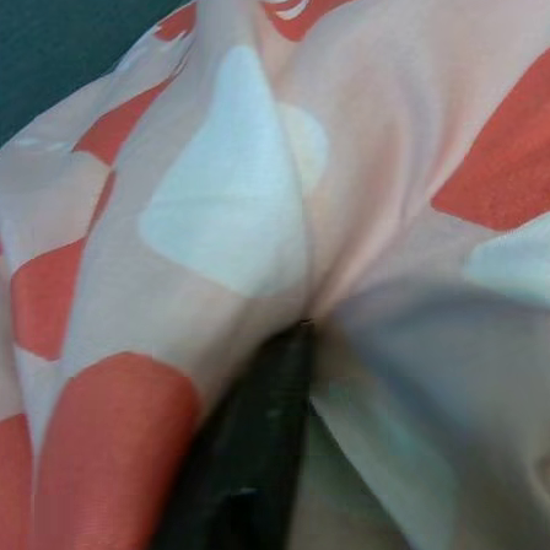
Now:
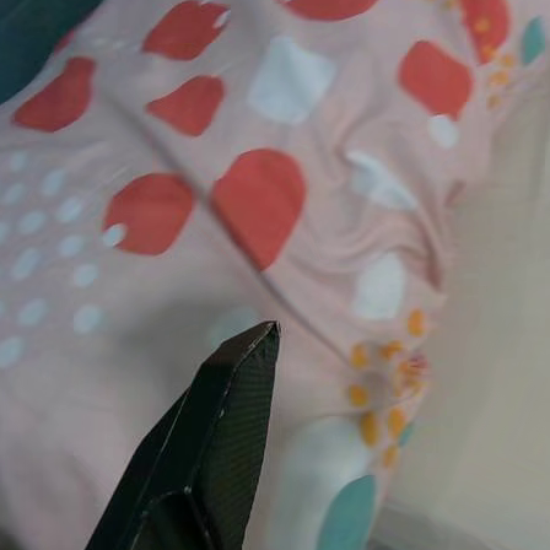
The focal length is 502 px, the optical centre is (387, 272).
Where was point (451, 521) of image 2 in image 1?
out of view
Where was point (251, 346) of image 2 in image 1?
on the gripper
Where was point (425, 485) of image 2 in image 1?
out of view
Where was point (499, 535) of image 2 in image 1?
out of view
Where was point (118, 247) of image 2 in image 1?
out of view
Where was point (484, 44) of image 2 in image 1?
out of view
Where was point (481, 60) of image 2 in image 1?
out of view
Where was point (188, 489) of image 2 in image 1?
on the gripper
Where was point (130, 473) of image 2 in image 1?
on the gripper
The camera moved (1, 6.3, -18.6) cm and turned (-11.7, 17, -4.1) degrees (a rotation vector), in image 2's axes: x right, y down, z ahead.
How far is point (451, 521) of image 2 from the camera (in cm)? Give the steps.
Match in image 1: out of view, so can't triangulate
Depth by eye ≈ 28.8 cm
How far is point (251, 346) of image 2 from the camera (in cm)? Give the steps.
Match in image 1: it moves with the camera, so can't triangulate
Depth by eye ≈ 9.6 cm
